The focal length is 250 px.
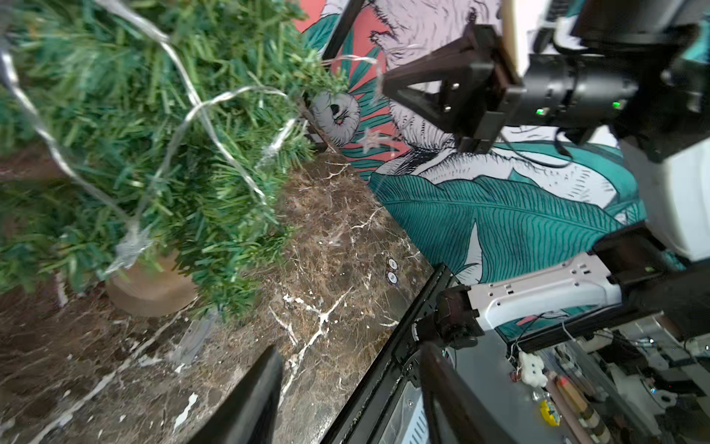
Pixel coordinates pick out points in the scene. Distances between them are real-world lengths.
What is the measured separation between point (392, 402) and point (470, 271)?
18.49 inches

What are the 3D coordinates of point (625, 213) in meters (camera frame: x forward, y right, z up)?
(0.540, 0.601, 0.004)

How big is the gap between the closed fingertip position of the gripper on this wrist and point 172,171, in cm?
13.9

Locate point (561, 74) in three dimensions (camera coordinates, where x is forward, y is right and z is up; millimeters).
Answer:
(204, 175, 108)

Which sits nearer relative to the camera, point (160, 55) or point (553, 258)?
point (160, 55)

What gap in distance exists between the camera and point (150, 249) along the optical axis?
0.164m

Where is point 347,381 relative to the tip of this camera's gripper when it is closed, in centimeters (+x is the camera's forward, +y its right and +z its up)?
(30.2, -0.2, -19.8)

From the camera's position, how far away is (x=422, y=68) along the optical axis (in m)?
0.216

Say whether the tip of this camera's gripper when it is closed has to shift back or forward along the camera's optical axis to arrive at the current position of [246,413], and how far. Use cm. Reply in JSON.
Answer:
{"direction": "back", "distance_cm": 3.0}

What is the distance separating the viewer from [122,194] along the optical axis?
0.138 m

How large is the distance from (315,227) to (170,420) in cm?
36.4

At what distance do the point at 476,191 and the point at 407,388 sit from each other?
0.498m

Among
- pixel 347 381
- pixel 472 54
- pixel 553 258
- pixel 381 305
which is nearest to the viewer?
pixel 472 54

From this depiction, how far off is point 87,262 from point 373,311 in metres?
0.453

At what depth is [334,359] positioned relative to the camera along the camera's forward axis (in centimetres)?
40.6

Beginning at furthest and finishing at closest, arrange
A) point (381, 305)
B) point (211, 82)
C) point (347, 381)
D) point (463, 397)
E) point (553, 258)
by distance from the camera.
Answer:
point (553, 258) > point (381, 305) > point (347, 381) > point (211, 82) > point (463, 397)

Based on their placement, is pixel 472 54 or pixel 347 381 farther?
pixel 347 381

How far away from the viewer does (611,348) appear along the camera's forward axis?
616mm

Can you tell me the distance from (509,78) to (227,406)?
0.807ft

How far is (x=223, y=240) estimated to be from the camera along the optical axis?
6.63 inches

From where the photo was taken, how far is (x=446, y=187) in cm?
73.5

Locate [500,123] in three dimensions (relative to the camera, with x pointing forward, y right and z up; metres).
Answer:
(0.207, 0.126, 0.072)

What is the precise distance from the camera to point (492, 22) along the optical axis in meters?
0.587

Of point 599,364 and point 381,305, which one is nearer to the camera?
point 381,305

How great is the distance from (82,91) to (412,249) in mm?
716

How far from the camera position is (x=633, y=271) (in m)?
0.336

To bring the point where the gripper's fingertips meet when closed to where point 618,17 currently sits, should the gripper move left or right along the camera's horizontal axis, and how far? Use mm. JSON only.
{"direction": "right", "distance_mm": 197}
